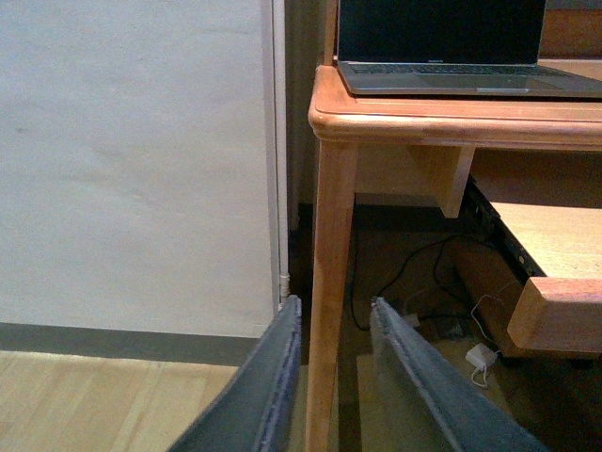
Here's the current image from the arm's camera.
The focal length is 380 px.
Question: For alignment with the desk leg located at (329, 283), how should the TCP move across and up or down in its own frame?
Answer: right: 0.026 m; down: 0.210 m

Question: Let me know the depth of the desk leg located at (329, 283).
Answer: 0.450 m

